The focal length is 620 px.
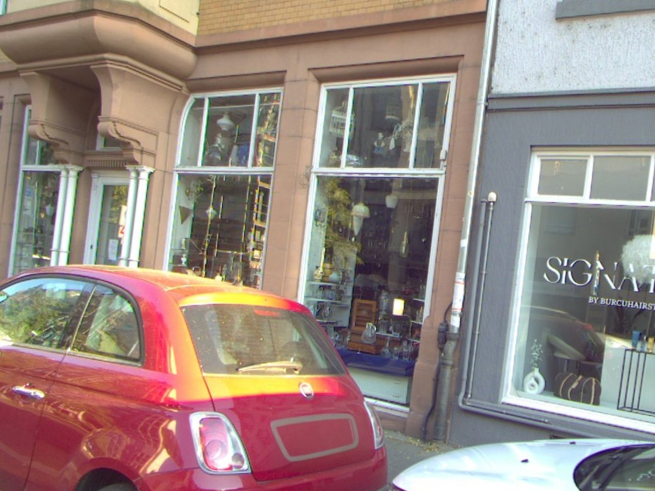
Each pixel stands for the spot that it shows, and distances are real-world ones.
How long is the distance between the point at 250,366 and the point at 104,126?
5.85 meters

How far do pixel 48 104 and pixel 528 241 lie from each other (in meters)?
7.37

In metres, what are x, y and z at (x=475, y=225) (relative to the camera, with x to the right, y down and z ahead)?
(1.55, -0.21, 6.43)

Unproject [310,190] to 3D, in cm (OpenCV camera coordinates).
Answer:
(-18, -65, 803)

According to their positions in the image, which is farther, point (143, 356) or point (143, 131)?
point (143, 131)

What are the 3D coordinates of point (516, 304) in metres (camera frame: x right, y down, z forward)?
(1.92, 0.57, 6.11)

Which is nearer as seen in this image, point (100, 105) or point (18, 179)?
point (100, 105)

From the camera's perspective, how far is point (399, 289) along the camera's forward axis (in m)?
12.8

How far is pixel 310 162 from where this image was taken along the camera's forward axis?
8.04 m

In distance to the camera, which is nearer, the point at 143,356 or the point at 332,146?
the point at 143,356

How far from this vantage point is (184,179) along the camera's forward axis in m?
9.76

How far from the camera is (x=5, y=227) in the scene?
1205cm

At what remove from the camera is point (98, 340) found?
344cm

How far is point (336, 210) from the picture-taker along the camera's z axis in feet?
29.8

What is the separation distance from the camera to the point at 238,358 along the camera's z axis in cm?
347

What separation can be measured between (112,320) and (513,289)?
4052 mm

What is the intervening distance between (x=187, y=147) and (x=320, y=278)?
10.4 feet

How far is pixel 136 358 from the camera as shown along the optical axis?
4.70m

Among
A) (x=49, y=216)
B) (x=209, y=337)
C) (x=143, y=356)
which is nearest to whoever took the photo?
(x=209, y=337)

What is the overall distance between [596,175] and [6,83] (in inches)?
419

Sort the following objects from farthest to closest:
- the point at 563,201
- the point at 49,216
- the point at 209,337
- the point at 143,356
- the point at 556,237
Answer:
the point at 49,216
the point at 556,237
the point at 563,201
the point at 143,356
the point at 209,337

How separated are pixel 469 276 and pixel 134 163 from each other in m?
5.27

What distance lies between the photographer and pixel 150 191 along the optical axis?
9.42m
